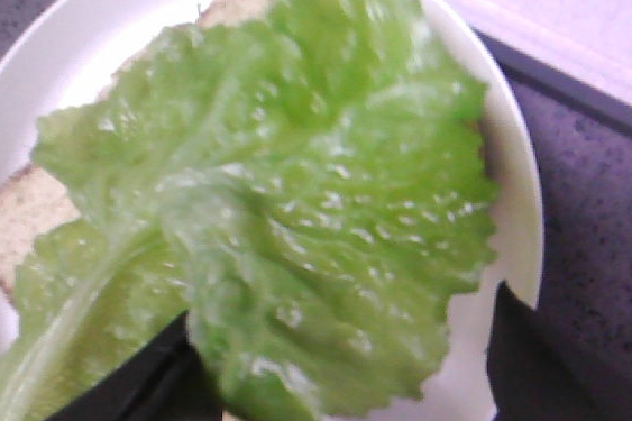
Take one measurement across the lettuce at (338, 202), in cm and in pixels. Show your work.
Actual span ~ 9.9 cm
Endpoints: (80, 210), (493, 198)
Span in the image = sqrt((493 - 80)**2 + (210 - 198)**2) = 413 px
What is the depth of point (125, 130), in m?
0.144
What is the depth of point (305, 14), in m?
0.134
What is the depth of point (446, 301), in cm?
11.2
